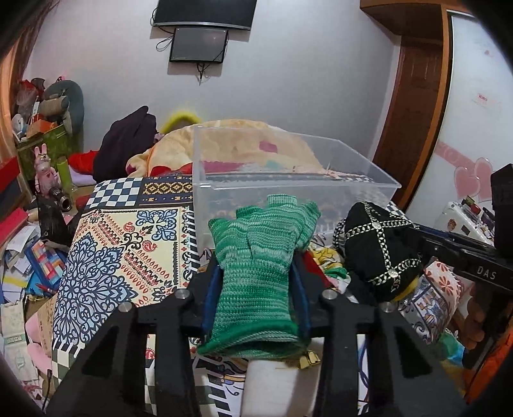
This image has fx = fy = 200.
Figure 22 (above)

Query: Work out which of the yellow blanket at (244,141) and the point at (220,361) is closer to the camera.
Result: The point at (220,361).
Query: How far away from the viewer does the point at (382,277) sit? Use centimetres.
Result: 11.7 cm.
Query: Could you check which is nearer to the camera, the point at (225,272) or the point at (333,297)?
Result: The point at (333,297).
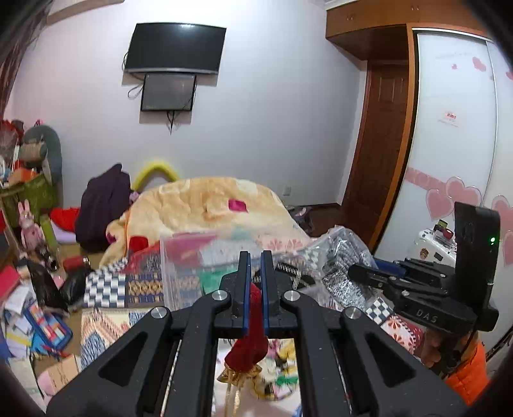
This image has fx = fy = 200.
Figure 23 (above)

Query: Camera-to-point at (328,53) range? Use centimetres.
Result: 153.3 cm.
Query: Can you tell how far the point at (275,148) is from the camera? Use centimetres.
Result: 179.4 cm.
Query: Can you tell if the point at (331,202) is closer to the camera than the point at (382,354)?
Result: Nope.
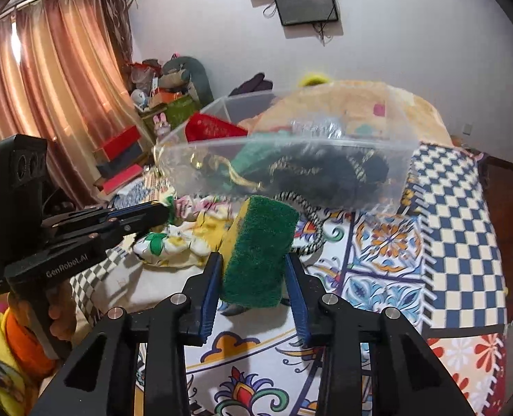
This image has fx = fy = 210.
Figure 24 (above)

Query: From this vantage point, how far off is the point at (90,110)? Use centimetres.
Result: 122.3 cm.
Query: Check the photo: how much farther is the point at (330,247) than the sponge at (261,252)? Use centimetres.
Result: 4.6 cm.
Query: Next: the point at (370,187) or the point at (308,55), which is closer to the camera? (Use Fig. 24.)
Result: The point at (370,187).
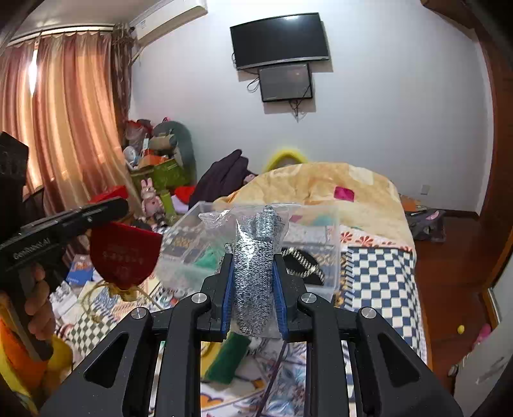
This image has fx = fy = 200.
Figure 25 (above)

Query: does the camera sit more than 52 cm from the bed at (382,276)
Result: Nope.
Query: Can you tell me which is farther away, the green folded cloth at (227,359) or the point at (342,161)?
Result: The point at (342,161).
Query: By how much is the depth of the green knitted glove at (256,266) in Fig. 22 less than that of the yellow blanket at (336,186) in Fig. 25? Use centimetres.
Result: 65.1 cm.
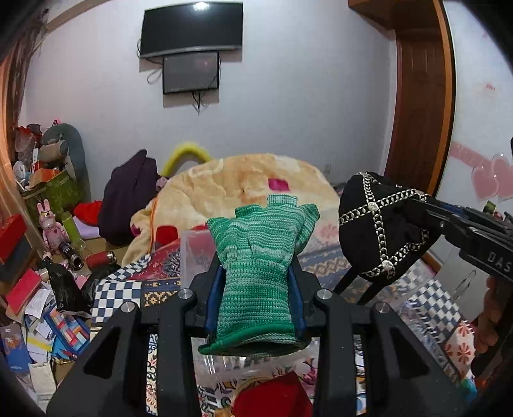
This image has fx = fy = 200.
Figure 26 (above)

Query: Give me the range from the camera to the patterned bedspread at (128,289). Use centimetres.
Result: 21.7 cm.
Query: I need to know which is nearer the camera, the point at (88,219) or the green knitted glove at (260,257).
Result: The green knitted glove at (260,257).
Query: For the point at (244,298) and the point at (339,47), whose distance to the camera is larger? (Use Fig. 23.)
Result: The point at (339,47).
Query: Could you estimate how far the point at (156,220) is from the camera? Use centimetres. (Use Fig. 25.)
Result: 106.4 cm.
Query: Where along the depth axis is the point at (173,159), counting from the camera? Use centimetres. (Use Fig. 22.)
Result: 62.5 cm.
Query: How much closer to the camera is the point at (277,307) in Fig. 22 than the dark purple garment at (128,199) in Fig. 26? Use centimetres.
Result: 54.6 cm.
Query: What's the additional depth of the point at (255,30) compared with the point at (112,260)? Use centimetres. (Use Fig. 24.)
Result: 95.7 cm.
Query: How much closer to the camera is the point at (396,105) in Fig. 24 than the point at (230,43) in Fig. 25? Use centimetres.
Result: 105.6 cm.
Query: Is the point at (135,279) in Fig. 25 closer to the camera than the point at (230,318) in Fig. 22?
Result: Nope.
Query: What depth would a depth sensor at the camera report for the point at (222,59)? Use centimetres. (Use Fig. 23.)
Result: 123.6 cm.
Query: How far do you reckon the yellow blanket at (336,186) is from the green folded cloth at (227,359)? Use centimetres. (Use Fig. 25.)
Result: 74.0 cm.
